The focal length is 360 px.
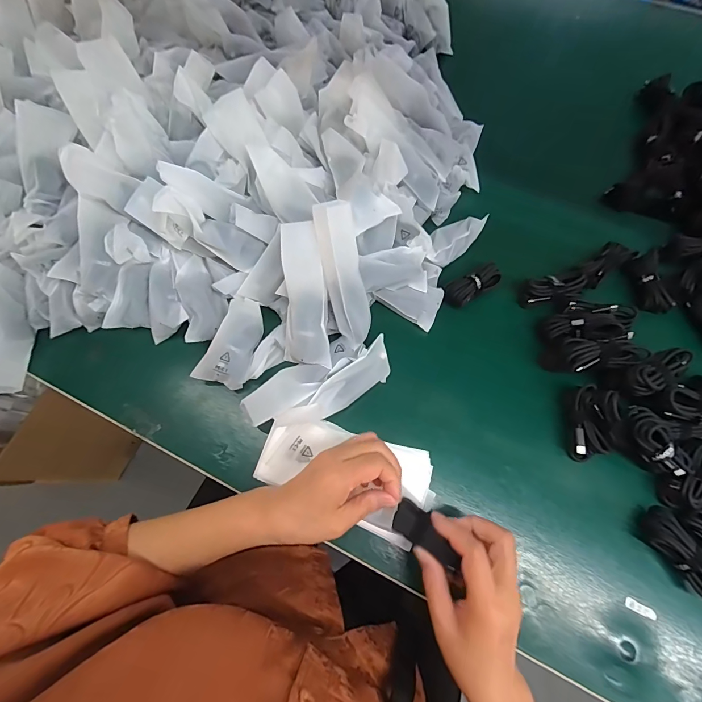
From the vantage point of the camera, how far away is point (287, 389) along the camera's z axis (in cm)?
38.4

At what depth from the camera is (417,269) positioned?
0.41 meters

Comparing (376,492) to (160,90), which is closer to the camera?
(376,492)

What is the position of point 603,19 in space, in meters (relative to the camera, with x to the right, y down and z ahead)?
(0.422, -0.554, 0.604)

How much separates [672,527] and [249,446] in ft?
1.44

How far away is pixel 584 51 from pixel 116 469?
1.46 m

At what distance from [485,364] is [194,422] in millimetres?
354

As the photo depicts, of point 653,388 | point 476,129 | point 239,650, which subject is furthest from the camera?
point 476,129

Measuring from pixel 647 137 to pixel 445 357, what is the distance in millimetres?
445

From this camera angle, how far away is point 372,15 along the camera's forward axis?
1.905ft

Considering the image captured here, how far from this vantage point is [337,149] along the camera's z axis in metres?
0.43

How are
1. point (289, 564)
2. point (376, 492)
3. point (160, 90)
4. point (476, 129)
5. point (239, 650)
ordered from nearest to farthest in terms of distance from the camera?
point (239, 650) → point (376, 492) → point (289, 564) → point (160, 90) → point (476, 129)

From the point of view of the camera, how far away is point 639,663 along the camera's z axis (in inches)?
13.05

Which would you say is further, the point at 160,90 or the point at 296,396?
the point at 160,90

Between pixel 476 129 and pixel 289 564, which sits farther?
pixel 476 129

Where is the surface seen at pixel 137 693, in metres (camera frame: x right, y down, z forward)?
(-0.117, 0.188, 0.198)

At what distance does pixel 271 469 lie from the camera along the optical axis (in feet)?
1.23

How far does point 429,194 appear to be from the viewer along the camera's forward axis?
1.471 ft

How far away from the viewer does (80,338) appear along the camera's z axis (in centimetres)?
45.0

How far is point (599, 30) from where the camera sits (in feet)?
1.98

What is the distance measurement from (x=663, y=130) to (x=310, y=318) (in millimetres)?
568

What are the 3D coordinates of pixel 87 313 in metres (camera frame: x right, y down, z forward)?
(-0.313, -0.044, 0.430)

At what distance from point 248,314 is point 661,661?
20.93 inches
